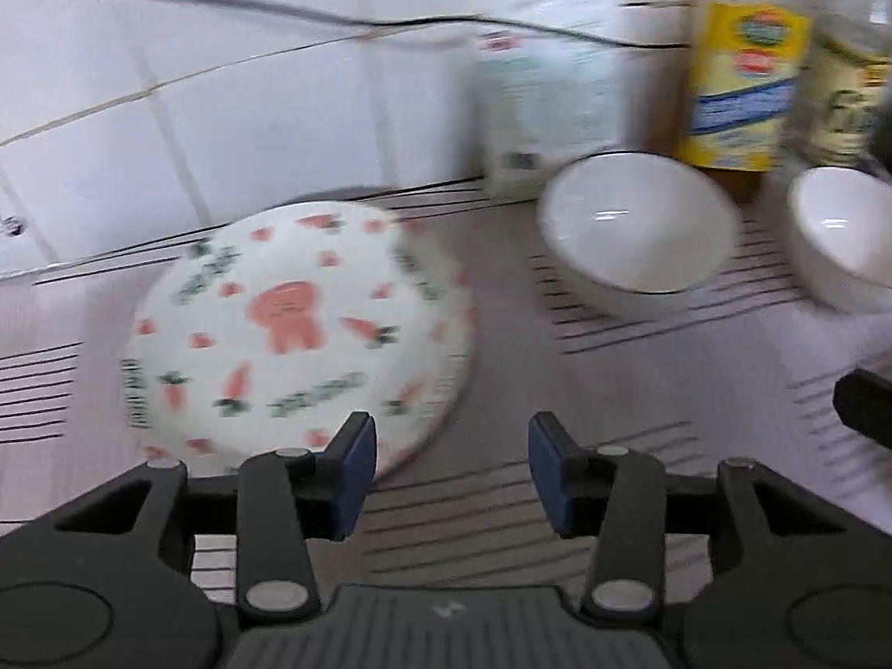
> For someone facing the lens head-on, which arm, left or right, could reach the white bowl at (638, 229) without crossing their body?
left
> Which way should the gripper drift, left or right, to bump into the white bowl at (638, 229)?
right
